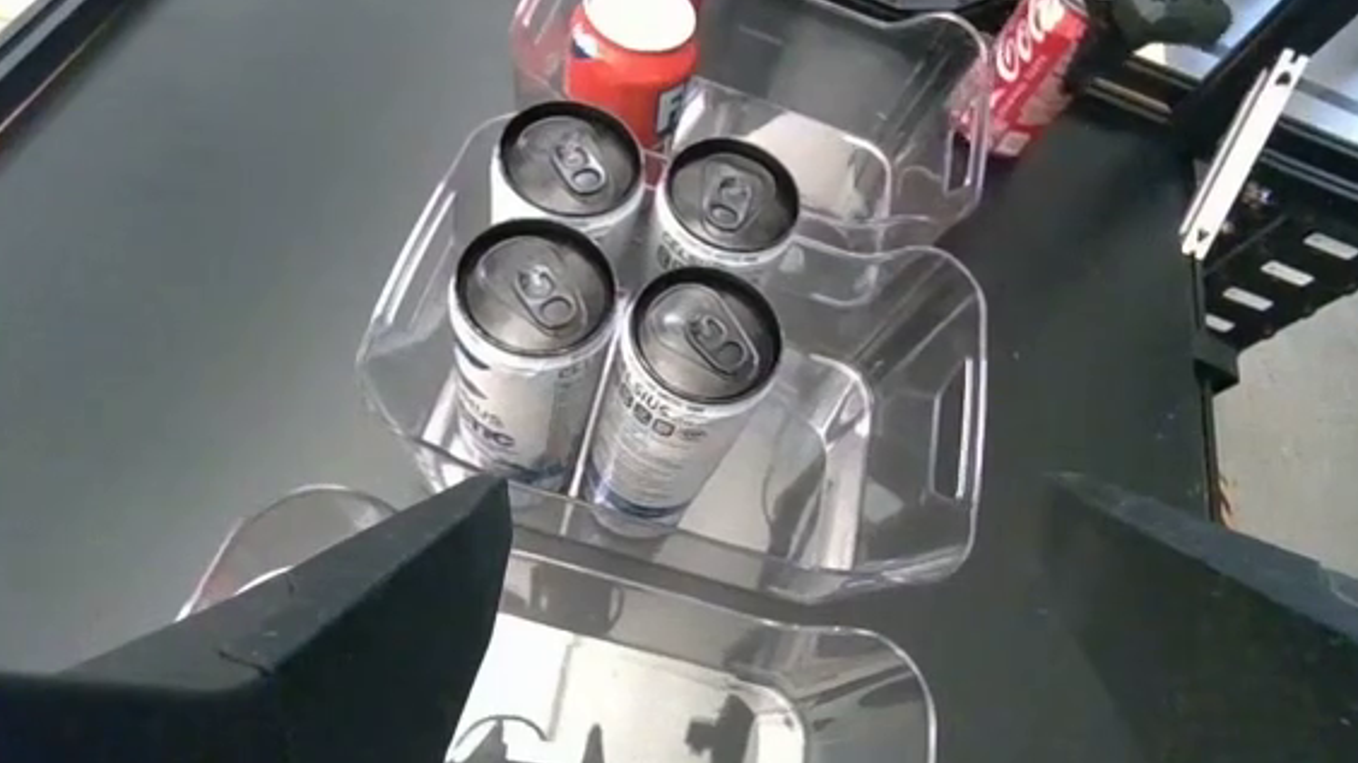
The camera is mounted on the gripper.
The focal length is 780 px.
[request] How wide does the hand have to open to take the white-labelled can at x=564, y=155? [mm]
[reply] 55 mm.
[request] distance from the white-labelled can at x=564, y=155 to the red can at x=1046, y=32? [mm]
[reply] 363 mm.
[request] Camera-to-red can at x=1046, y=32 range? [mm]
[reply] 491 mm.
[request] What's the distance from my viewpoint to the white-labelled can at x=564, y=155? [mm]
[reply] 288 mm.
